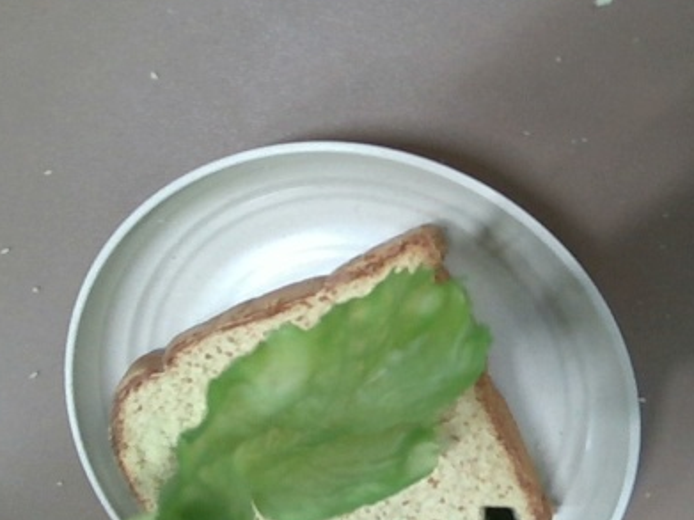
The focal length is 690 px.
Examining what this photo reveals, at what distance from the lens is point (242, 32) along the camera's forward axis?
0.745ft

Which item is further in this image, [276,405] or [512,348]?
[512,348]

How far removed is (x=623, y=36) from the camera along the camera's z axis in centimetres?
20.1

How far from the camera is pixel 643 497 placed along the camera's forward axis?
24.3 cm

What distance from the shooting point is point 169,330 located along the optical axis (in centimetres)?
25.2

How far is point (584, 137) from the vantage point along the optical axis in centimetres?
21.2

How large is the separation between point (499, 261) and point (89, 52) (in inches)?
6.08

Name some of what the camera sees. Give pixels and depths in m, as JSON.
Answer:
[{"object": "lettuce leaf", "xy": [331, 412], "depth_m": 0.148}]

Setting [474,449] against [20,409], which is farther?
[20,409]

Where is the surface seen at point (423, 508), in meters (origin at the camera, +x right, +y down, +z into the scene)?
(0.027, 0.089, 0.240)

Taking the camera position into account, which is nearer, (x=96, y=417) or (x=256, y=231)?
(x=256, y=231)

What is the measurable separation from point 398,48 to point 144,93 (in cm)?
8.8

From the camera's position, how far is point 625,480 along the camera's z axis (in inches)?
8.47

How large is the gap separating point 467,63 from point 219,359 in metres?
0.127

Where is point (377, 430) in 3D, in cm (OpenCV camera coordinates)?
(0.7, 3.8, 15.1)

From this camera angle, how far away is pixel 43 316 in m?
0.277

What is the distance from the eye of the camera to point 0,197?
0.265 meters

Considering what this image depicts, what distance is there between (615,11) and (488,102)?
4.5cm
